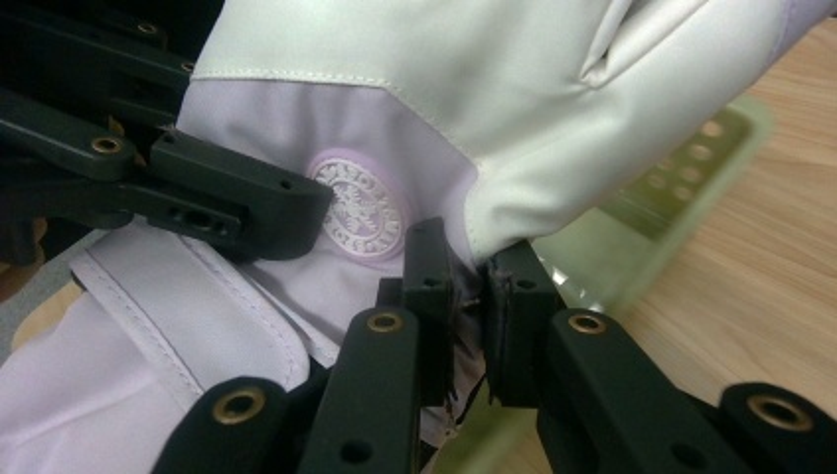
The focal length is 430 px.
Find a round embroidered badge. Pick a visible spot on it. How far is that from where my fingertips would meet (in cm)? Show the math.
Where the fingertips would meet: at (451, 261), depth ~ 11.2 cm
Round embroidered badge: at (364, 218), depth ~ 9.6 cm
Ahead = object depth - fingertip depth = 9.6 - 11.2 = -1.6 cm
Right of the fingertips ~ -2.1 cm
Down from the fingertips ~ -1.1 cm
Distance = sqrt(ahead**2 + right**2 + down**2) = sqrt((-1.6)**2 + (-2.1)**2 + (-1.1)**2) = 2.9 cm
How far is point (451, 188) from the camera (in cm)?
9.4
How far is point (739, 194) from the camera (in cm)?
24.8
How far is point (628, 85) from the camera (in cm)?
7.6
